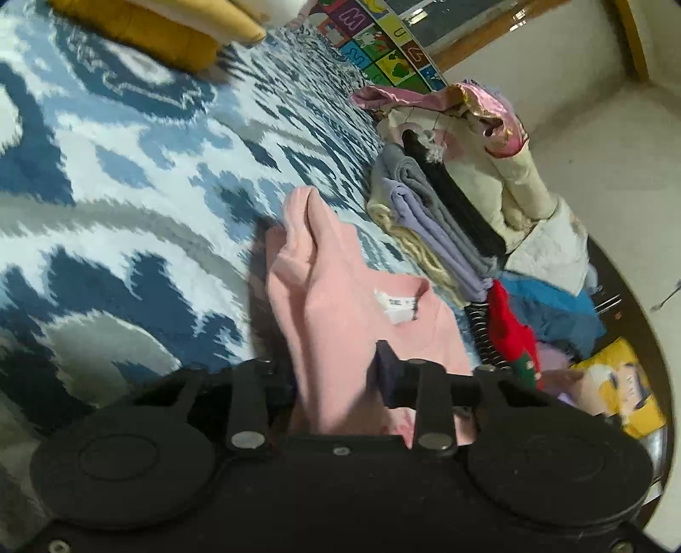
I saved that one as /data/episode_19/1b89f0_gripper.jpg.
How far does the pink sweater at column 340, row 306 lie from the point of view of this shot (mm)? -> 143mm.
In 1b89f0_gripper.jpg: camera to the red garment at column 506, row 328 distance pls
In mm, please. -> 451mm.
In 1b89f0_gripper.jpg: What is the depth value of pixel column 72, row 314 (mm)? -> 74mm.
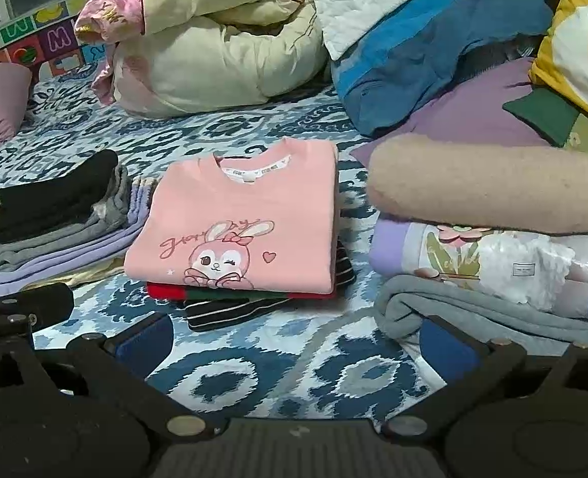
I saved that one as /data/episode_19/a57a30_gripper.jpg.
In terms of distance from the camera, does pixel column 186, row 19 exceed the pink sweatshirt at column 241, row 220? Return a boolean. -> True
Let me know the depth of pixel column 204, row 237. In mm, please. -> 328mm.
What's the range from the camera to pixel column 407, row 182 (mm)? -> 249mm.
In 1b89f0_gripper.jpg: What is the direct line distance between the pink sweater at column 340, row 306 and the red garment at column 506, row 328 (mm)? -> 410mm.
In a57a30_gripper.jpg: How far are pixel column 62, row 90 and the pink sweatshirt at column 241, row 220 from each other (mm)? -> 1438mm.
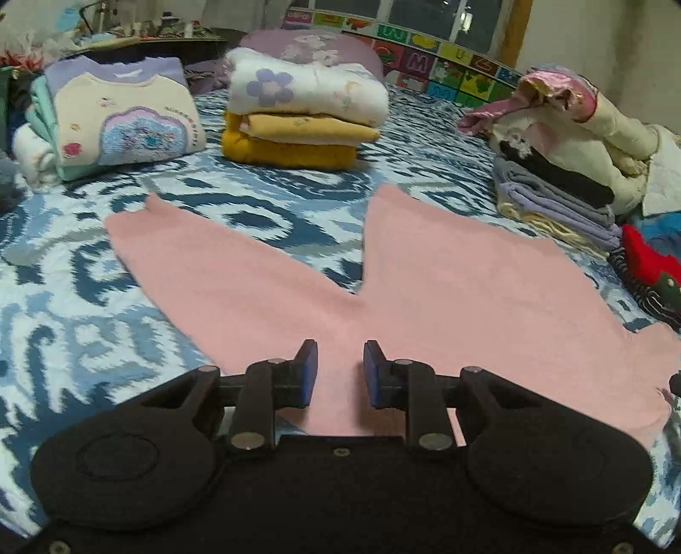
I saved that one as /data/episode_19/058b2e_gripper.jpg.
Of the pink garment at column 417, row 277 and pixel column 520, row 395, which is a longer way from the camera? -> The pink garment at column 417, row 277.
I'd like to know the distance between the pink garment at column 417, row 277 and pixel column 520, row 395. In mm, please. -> 187mm.
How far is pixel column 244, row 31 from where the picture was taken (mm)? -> 1292mm.
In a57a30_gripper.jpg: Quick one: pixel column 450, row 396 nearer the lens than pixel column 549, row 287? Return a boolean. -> True
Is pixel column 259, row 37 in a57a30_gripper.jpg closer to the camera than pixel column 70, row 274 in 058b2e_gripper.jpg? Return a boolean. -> False
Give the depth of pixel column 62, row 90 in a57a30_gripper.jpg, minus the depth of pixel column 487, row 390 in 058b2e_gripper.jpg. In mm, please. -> 1190mm.
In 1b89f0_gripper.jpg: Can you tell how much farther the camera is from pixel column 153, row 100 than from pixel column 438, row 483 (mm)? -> 105mm.
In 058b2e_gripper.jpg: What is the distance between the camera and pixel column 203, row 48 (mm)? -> 1250mm.
